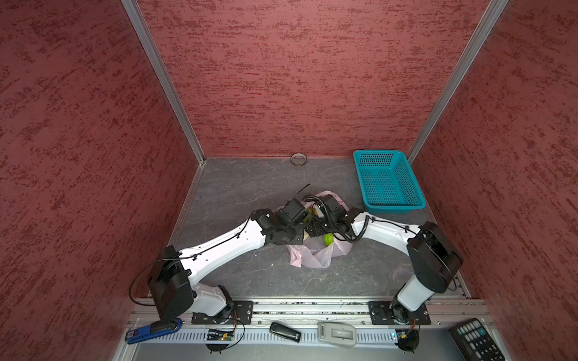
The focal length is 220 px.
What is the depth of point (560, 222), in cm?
55.7
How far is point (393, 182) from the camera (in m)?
1.14
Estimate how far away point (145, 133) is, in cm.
81.8
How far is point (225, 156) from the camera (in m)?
1.26
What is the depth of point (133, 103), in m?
0.75
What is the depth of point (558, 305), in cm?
56.1
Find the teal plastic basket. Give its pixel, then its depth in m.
(389, 183), 1.130 m
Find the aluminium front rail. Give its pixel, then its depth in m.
(285, 312), 0.765 m
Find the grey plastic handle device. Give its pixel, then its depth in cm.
(344, 334), 69.4 cm
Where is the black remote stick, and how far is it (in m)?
(276, 328), 0.689 m
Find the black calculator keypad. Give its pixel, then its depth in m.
(471, 339), 0.691 m
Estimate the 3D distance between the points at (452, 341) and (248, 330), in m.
0.65
